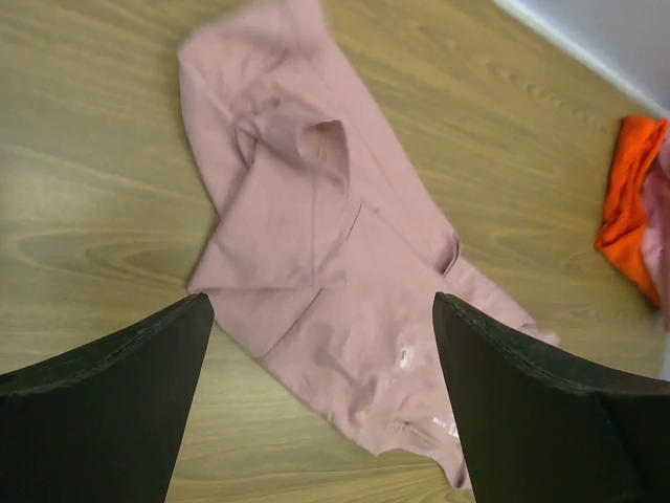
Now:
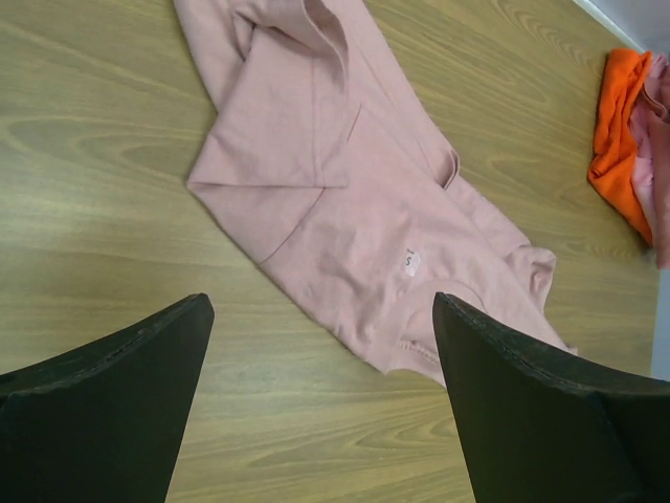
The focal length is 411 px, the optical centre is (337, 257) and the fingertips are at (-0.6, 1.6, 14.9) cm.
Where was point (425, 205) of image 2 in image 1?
[423, 296]
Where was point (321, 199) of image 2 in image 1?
[318, 299]
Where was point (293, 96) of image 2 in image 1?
[294, 201]
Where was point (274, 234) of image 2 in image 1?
[271, 332]
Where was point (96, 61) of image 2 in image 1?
[104, 174]
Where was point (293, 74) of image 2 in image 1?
[294, 180]
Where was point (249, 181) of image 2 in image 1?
[248, 284]
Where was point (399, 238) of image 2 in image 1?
[394, 332]
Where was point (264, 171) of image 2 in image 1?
[262, 274]
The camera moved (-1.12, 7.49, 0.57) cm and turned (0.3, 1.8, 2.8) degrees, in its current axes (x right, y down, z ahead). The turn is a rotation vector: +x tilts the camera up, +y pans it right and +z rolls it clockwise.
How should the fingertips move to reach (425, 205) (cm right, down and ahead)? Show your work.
Same point in image 1: (423, 296)
Lens distortion: small
Without the rotation = (423, 296) rotated by (-0.3, -1.8, -2.8) degrees = (411, 294)
Parallax in y = 294 − 205 = 89 px
Pixels from centre = 294 − 257 = 37 px
Depth = (focal length × move down − pixels from centre × move ahead) / parallax = (411 × 7.49 − 37 × 0.57) / 89 = (3078.39 − 21.09) / 89 = 3057.3 / 89 = 34.4 cm
Right of the camera = (x − centre x) × depth / focal length = (425 − 337) × 34.4 / 411 = 7.4 cm
Down from the camera = (y − centre y) × depth / focal length = (205 − 257) × 34.4 / 411 = -4.4 cm
Offset = (right, down, depth) − fingertips = (7.4, -4.4, 34.4) − (-0.6, 1.6, 14.9) = (8.0, -6.0, 19.5) cm
Between the fingers? no
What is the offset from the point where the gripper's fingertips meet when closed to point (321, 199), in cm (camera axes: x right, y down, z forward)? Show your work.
Same point in image 1: (318, 299)
Lens distortion: small
Without the rotation = (318, 299) rotated by (-0.3, -1.8, -2.8) degrees = (307, 302)
Parallax in y = 302 − 199 = 103 px
Pixels from centre = 302 − 257 = 45 px
Depth = (focal length × move down − pixels from centre × move ahead) / parallax = (411 × 7.49 − 45 × 0.57) / 103 = (3078.39 − 25.65) / 103 = 3052.74 / 103 = 29.6 cm
Right of the camera = (x − centre x) × depth / focal length = (321 − 337) × 29.6 / 411 = -1.2 cm
Down from the camera = (y − centre y) × depth / focal length = (199 − 257) × 29.6 / 411 = -4.2 cm
Offset = (right, down, depth) − fingertips = (-1.2, -4.2, 29.6) − (-0.6, 1.6, 14.9) = (-0.6, -5.8, 14.7) cm
Between the fingers? no
